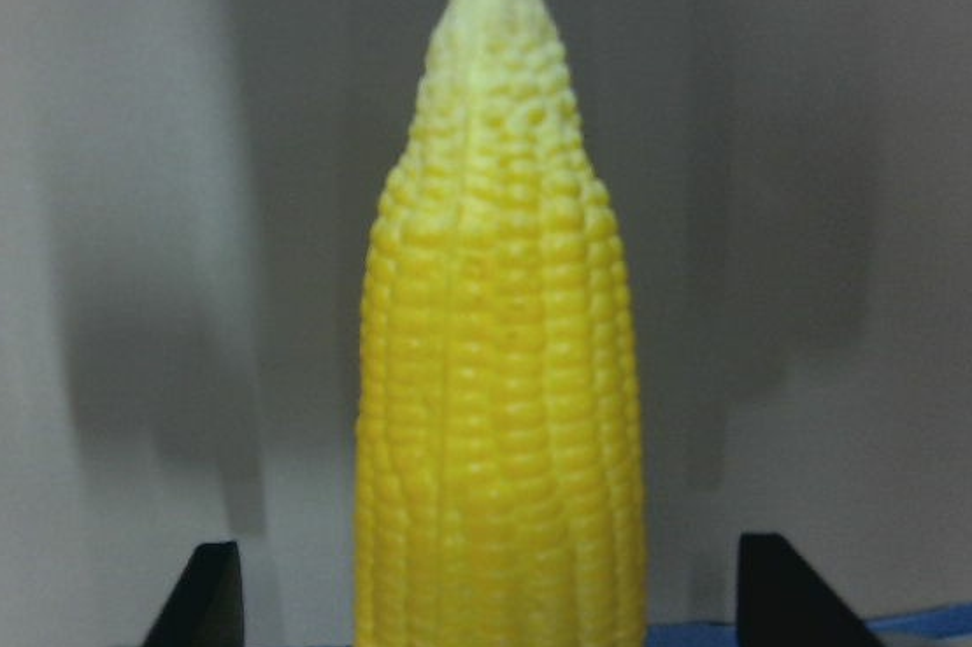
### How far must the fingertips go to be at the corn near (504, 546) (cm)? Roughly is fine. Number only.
5

